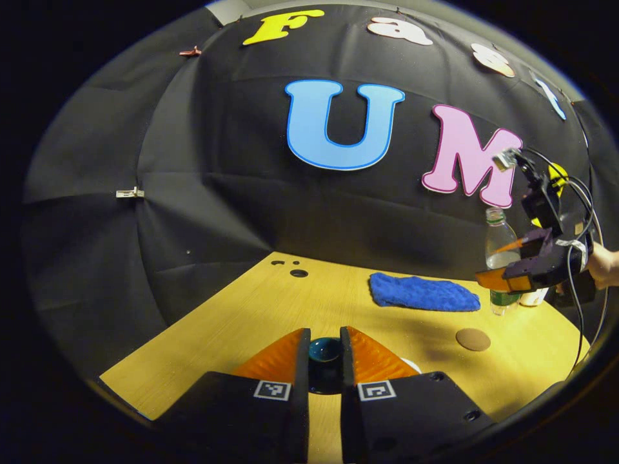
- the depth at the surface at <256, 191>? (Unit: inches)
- 24.7 inches
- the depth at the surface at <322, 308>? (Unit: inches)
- 17.1 inches
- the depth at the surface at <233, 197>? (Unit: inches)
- 25.4 inches
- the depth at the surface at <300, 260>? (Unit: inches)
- 28.2 inches
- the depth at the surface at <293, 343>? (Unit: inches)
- 4.1 inches
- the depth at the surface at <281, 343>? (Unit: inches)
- 4.1 inches
